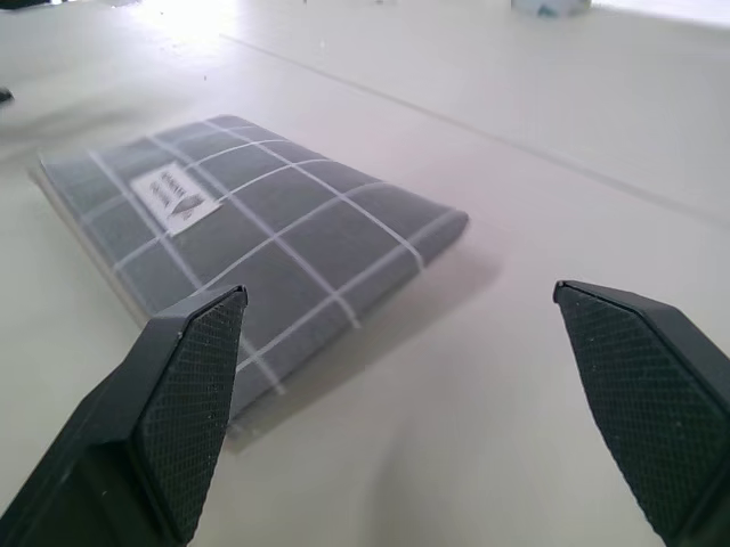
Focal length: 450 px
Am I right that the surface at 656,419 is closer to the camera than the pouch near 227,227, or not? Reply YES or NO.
YES
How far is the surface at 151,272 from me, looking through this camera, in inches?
It's about 7.4 in away.
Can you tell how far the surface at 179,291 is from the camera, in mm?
About 178 mm from the camera.
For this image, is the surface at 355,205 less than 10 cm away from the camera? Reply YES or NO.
NO
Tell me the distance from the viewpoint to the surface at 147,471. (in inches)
I'd say 2.3 in.
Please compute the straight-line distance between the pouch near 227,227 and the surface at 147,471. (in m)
0.154 m or so.
